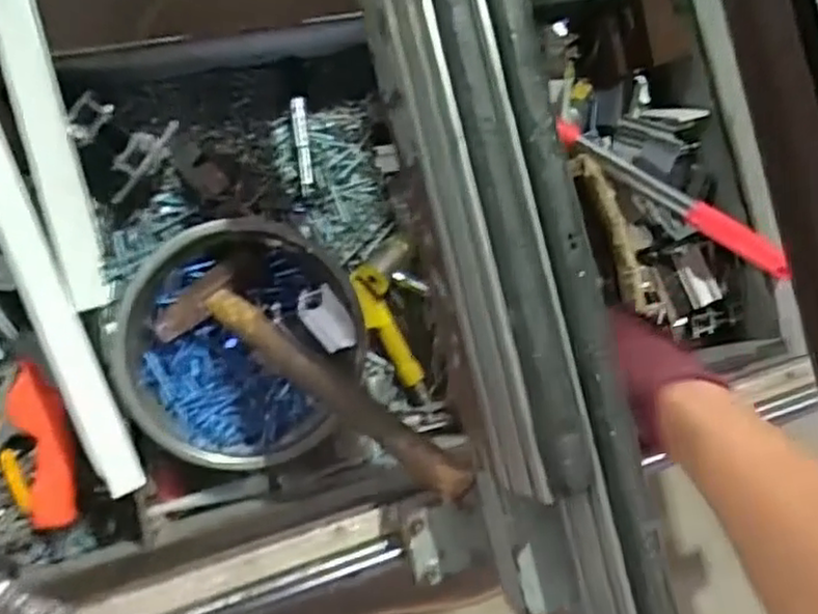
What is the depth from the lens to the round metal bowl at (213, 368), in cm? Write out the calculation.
Edges: (108, 343), (367, 343)
Actual span across the view ≈ 22.2 cm
Apparent span = 367 - 108 = 259 px
Focal length ≈ 730 px
Depth = focal length * actual span / apparent span = 730 * 22.2 / 259 = 62.6 cm
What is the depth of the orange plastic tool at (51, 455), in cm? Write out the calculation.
Edges: (33, 362), (40, 531)
Actual span across the view ≈ 13.8 cm
Apparent span = sqrt((40 - 33)^2 + (531 - 362)^2) = 169 px
Depth = focal length * actual span / apparent span = 730 * 13.8 / 169 = 59.6 cm
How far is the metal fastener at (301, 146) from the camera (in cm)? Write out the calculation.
Edges: (296, 96), (307, 196)
Actual span across the view ≈ 9.8 cm
Apparent span = sqrt((307 - 296)^2 + (196 - 96)^2) = 101 px
Depth = focal length * actual span / apparent span = 730 * 9.8 / 101 = 70.8 cm
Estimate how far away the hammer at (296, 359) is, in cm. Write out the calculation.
Edges: (164, 308), (474, 483)
Actual span across the view ≈ 26.8 cm
Apparent span = sqrt((474 - 164)^2 + (483 - 308)^2) = 356 px
Depth = focal length * actual span / apparent span = 730 * 26.8 / 356 = 55.0 cm
